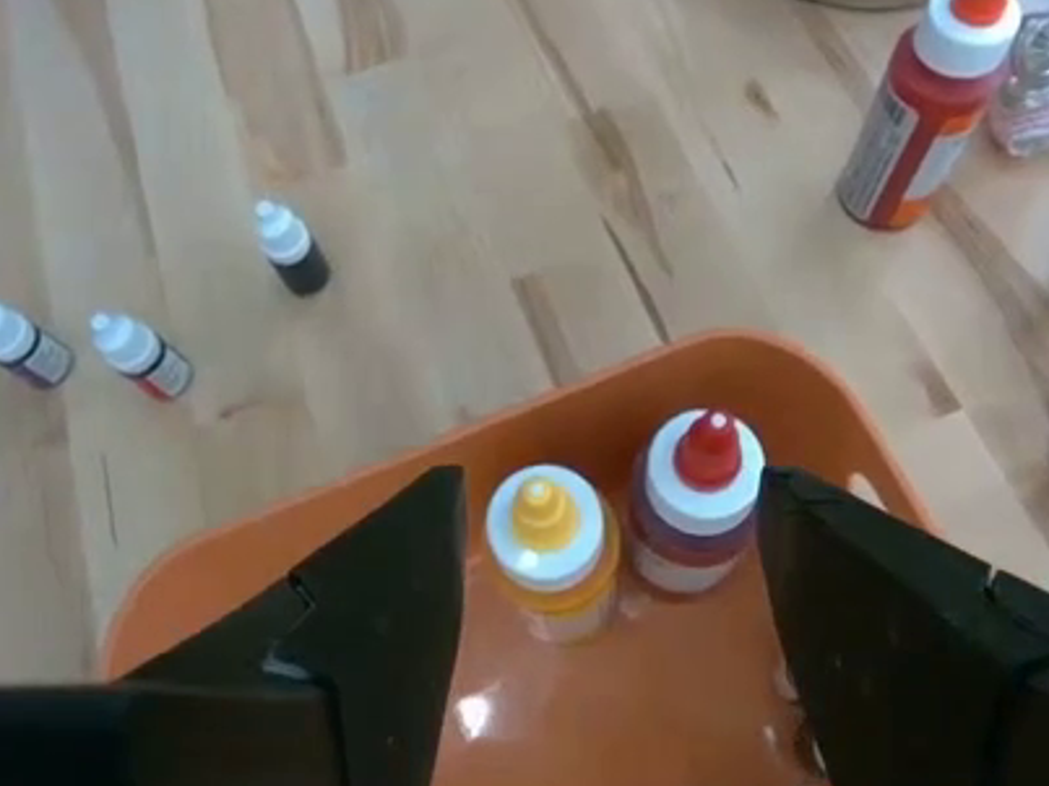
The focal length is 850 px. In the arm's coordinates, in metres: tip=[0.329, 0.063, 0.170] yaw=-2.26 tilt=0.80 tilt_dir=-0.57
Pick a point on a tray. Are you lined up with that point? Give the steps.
Tray: pixel (620, 735)
Going straight down, the gripper lands at: (655, 658)
Error right in the image: about -0.011 m
Error up in the image: about -0.022 m
Image right, in the arm's axes = (cos(yaw), sin(yaw)) = (cos(-2.26), sin(-2.26)) = (-0.636, -0.772)
Image up, in the arm's axes = (-sin(yaw), cos(yaw)) = (0.772, -0.636)
Move = error right * image right + error up * image up = -0.011 * (-0.636, -0.772) + (-0.022) * (0.772, -0.636) = (-0.010, 0.022) m
Target = tip + move = (0.329, 0.063) + (-0.010, 0.022) = (0.319, 0.085) m
Distance to move = sqrt((-0.010)^2 + 0.022^2) = 0.024 m
Lined up (within 0.02 m)? 0.024 >= 0.02, so no
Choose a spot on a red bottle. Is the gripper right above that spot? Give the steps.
Red bottle: pixel (946, 74)
Going straight down, the gripper lands at: (655, 658)
Error right in the image: about 0.098 m
Error up in the image: about 0.160 m
Image right, in the arm's axes = (cos(yaw), sin(yaw)) = (cos(-2.26), sin(-2.26)) = (-0.636, -0.772)
Image up, in the arm's axes = (-sin(yaw), cos(yaw)) = (0.772, -0.636)
Move = error right * image right + error up * image up = 0.098 * (-0.636, -0.772) + 0.160 * (0.772, -0.636) = (0.061, -0.177) m
Target = tip + move = (0.329, 0.063) + (0.061, -0.177) = (0.390, -0.114) m
Distance to move = sqrt(0.061^2 + (-0.177)^2) = 0.187 m
Lined up (within 0.02 m)? 0.187 >= 0.02, so no
